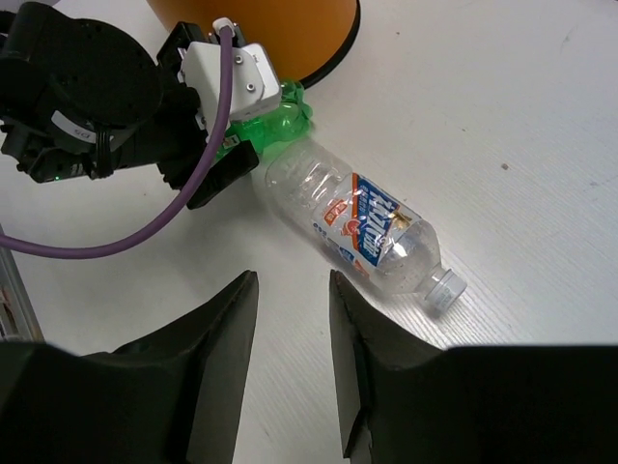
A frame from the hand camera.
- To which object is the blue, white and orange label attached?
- The clear bottle
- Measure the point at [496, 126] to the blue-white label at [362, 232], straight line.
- 19.2 cm
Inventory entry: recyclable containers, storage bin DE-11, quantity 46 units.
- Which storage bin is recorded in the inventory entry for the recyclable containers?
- DE-11
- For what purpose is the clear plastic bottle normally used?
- Holding drinks
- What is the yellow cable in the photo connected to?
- The cable is purple, not yellow.
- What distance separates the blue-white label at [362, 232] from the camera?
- 29.9 cm
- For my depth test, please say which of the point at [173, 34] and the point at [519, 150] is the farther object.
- the point at [519, 150]
